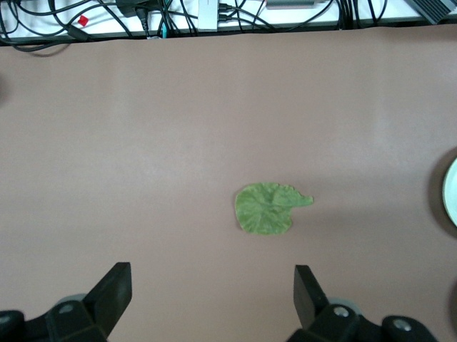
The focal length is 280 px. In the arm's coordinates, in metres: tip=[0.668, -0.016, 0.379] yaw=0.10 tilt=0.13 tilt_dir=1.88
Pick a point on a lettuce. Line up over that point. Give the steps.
Lettuce: pixel (263, 210)
Going straight down, the gripper lands at: (231, 212)
Offset right in the image: about 0.063 m
Offset up in the image: about 0.003 m
Image right, in the arm's axes = (cos(yaw), sin(yaw)) = (cos(0.10), sin(0.10)) = (0.995, 0.100)
Image up, in the arm's axes = (-sin(yaw), cos(yaw)) = (-0.100, 0.995)
Move = offset right * image right + offset up * image up = 0.063 * (0.995, 0.100) + 0.003 * (-0.100, 0.995) = (0.062, 0.009) m
Target = tip + move = (0.668, -0.016) + (0.062, 0.009) = (0.730, -0.007) m
Distance to move = sqrt(0.062^2 + 0.009^2) = 0.063 m
Already lined up (within 0.02 m)? 0.063 >= 0.02, so no
